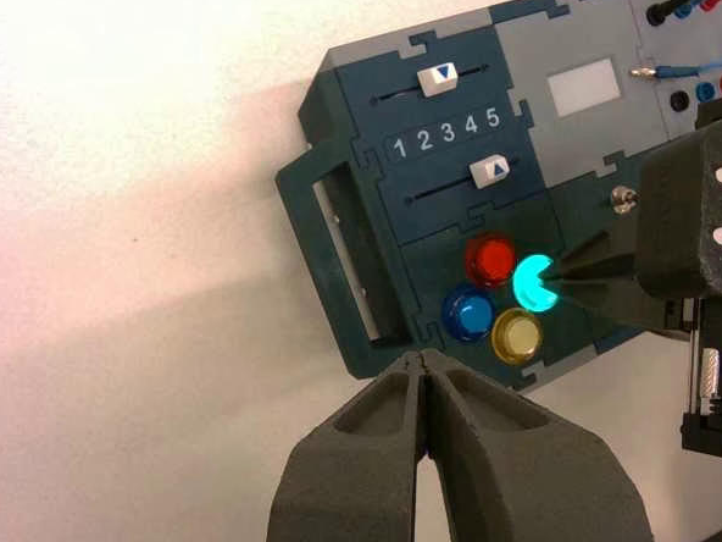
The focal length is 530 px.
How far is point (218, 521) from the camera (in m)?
0.34
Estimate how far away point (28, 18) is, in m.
0.29
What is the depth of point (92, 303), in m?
0.31
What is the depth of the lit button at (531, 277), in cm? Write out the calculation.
True size ≈ 3.4 cm
Endpoints: (527, 256), (539, 312)
Size in pixels = √((539 − 527)² + (312 − 256)²) = 57 px
Depth = focal length × true size ÷ size in pixels = 530 × 3.4 ÷ 57 = 31.6 cm
